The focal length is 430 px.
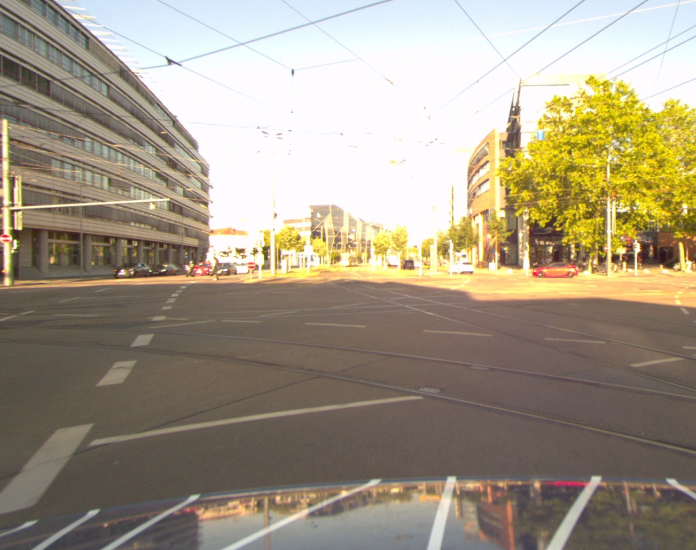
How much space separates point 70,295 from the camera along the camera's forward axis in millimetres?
23761

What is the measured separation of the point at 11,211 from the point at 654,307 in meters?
41.2

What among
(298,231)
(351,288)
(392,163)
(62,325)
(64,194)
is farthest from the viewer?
(298,231)

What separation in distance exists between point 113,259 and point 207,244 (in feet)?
102

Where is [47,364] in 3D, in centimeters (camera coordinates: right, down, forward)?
(-465, 144, 846)

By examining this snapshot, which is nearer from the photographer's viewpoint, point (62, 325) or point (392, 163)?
point (62, 325)

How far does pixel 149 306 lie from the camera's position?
17956 millimetres

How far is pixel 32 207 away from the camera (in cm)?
3678

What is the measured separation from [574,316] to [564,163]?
31485 millimetres

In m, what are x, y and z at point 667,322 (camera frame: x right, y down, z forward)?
(8.23, 1.26, 9.43)

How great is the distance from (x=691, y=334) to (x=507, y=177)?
40.1 m

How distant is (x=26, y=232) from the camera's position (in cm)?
4353

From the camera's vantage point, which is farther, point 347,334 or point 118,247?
point 118,247

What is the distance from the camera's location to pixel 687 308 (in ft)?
37.9

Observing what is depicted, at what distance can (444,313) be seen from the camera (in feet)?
42.9

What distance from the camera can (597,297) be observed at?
51.6 feet

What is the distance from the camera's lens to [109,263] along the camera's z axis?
55.4 metres

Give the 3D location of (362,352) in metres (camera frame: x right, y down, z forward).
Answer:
(0.36, 1.40, 7.96)

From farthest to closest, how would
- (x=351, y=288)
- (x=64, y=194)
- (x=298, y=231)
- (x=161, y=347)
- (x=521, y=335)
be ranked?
(x=298, y=231) → (x=64, y=194) → (x=351, y=288) → (x=161, y=347) → (x=521, y=335)

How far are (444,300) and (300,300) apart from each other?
19.2 ft

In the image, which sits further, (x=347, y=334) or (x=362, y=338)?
(x=347, y=334)

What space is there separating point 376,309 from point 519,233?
5604 centimetres

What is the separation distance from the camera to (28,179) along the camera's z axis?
4123 centimetres
